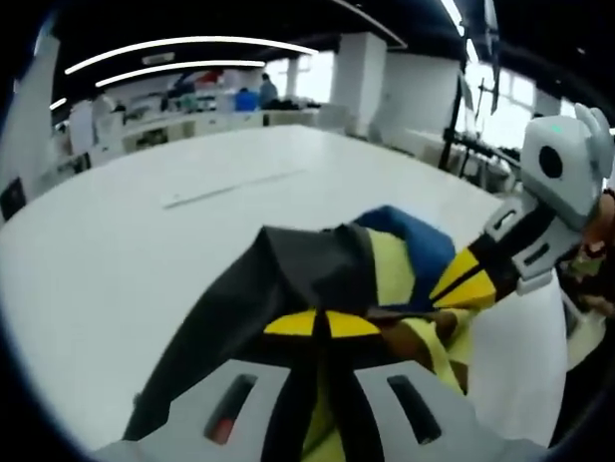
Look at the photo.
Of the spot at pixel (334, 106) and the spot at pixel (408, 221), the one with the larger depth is the spot at pixel (334, 106).
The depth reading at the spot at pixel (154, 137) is three hundred twenty-two centimetres.
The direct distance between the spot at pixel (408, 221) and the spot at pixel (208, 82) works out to six hundred thirty-six centimetres.
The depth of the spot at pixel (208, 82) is four hundred twenty-six centimetres.
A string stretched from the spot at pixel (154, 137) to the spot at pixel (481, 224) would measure four hundred ninety-four centimetres.
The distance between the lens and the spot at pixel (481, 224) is thirty centimetres.
